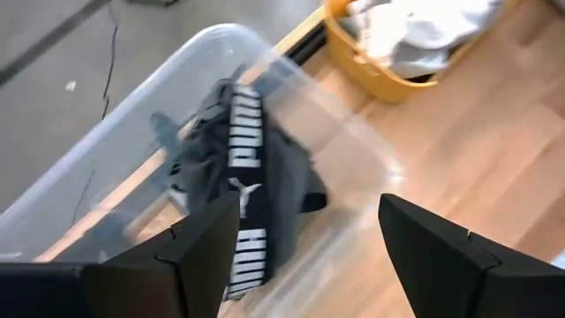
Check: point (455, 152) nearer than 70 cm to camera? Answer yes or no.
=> Yes
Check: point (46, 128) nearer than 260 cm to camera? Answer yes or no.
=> Yes
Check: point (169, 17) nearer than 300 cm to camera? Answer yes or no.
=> Yes
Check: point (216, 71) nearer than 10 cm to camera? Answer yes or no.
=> No
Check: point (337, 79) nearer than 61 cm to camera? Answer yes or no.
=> Yes
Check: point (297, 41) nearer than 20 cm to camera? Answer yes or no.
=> No
